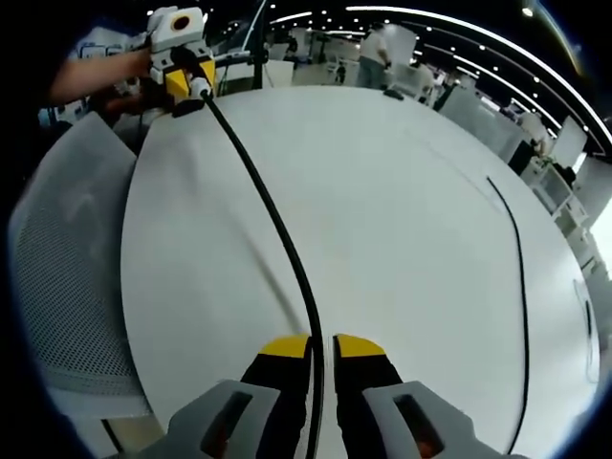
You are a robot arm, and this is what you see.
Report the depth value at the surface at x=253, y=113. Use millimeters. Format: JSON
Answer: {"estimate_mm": 384}
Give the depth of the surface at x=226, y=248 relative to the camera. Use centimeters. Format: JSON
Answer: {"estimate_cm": 17.4}
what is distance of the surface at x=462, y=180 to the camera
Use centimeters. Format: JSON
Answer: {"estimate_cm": 31.7}
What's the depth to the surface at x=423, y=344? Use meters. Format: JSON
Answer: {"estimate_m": 0.136}
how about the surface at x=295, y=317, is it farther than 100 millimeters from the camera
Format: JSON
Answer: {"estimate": true}
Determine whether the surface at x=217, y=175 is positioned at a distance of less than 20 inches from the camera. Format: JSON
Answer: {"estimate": true}
